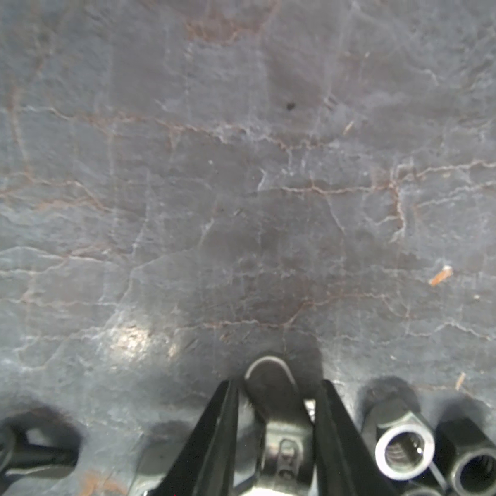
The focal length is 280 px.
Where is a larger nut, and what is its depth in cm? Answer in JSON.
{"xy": [471, 462], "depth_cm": 10.0}
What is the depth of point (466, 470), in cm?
9.9
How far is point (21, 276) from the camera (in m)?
0.09
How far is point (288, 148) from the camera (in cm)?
8.6
